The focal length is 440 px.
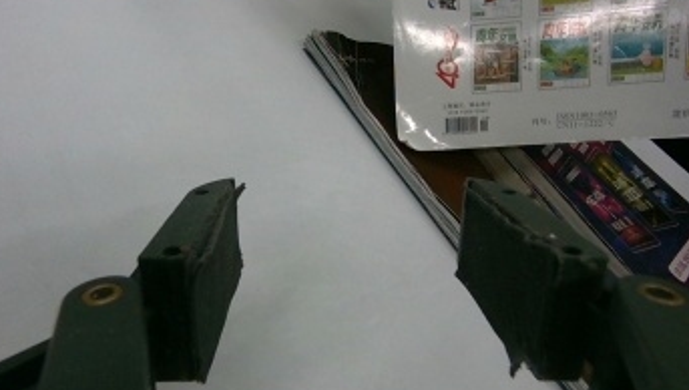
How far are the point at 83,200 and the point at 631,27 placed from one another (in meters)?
0.250

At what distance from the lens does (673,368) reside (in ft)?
0.175

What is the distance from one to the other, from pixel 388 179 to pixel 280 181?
6.2 cm

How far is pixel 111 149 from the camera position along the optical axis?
15.4cm

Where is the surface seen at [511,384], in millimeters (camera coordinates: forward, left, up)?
(176, -64, -74)

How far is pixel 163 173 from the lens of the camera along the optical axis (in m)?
0.159

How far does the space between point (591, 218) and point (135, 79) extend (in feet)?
0.798

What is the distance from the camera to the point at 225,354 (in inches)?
5.10

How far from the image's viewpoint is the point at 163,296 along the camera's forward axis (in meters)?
0.067

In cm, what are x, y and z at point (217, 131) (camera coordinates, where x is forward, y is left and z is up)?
(18.6, 5.5, 2.8)

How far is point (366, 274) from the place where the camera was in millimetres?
175

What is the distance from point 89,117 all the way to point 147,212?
0.047 meters

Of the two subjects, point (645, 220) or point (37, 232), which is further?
point (645, 220)

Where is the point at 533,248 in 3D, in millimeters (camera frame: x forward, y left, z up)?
(79, -33, -9)

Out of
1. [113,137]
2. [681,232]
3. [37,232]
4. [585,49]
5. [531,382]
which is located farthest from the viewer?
[681,232]

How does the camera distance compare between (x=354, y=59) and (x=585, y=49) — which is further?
(x=354, y=59)

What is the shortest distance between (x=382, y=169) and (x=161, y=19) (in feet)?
0.456

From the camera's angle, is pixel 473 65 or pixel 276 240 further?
pixel 473 65

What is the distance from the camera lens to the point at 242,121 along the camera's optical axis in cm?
19.7

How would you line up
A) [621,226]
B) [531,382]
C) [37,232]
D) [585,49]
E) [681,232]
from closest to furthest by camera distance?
[37,232], [531,382], [585,49], [621,226], [681,232]

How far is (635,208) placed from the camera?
283mm

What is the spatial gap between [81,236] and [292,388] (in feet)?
0.263

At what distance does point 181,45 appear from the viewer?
0.210 metres
